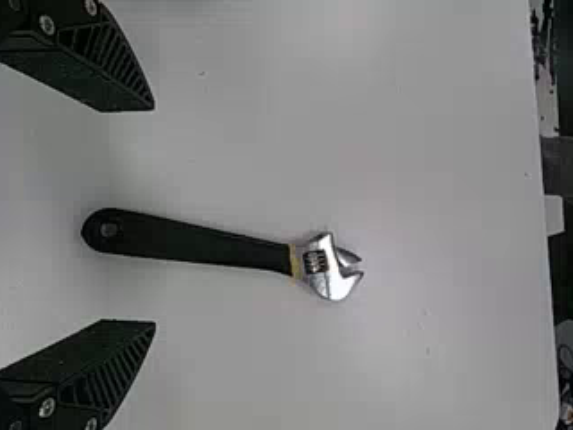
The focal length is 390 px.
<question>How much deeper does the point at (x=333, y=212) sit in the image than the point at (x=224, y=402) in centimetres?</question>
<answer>4.1 centimeters</answer>
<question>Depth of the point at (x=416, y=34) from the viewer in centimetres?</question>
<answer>33.8 centimeters</answer>
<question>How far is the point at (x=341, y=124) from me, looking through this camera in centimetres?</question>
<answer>29.9 centimeters</answer>
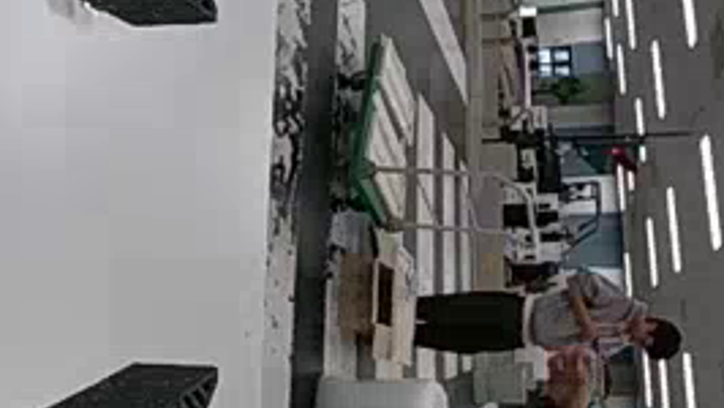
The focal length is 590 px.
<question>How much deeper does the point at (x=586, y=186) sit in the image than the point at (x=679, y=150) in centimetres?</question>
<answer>299.9 centimeters</answer>
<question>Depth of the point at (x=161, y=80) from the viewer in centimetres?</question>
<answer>50.7 centimeters</answer>
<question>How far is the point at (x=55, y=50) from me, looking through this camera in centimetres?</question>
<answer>40.5 centimeters</answer>
